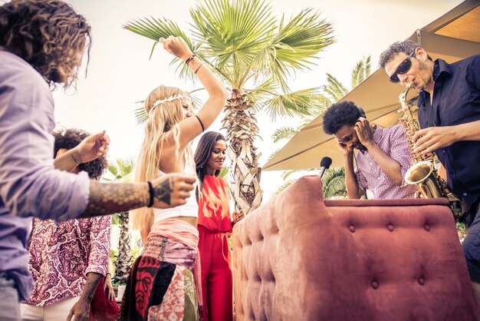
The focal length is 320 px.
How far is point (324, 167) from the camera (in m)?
2.512
